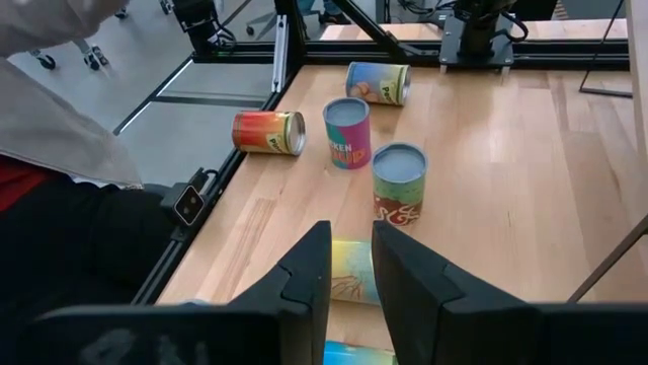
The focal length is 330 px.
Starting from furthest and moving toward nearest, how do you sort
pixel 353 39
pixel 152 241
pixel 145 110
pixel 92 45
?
pixel 92 45, pixel 145 110, pixel 353 39, pixel 152 241

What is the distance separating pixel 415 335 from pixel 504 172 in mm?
441

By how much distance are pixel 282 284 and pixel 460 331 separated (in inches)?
1.27

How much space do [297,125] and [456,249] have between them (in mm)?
288

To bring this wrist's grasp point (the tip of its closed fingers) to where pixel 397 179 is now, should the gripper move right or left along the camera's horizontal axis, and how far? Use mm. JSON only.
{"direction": "right", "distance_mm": 72}

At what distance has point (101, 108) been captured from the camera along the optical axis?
249.5cm

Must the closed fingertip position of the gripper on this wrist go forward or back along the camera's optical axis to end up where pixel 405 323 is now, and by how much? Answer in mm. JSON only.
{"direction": "back", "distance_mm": 32}

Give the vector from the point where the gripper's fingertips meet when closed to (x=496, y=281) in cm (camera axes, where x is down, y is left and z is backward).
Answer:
(9.0, -17.7, -24.3)

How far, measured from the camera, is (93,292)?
0.564 metres

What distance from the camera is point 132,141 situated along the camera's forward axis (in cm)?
214.2

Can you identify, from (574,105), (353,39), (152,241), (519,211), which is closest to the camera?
(519,211)

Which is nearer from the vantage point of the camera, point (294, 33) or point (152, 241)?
point (152, 241)

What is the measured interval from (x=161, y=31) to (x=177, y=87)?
1279mm

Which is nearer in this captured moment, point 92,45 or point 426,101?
point 426,101

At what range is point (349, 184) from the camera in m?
0.478

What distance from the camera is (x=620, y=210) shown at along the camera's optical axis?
0.383 m

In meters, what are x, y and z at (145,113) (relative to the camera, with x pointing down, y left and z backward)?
(-0.485, 1.272, -2.359)

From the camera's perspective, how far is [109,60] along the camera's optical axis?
3.096 metres

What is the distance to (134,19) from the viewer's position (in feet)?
12.305

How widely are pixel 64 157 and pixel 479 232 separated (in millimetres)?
746

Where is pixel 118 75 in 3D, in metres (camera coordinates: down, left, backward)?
(-0.914, 1.770, -2.849)

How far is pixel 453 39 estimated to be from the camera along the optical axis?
2.112ft

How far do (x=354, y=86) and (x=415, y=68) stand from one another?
0.545 feet

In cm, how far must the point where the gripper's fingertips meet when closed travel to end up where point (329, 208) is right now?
34.5

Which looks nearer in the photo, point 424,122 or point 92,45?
point 424,122

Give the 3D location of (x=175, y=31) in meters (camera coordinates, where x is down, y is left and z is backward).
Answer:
(-1.501, 1.483, -3.313)

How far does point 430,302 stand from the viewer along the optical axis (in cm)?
6.3
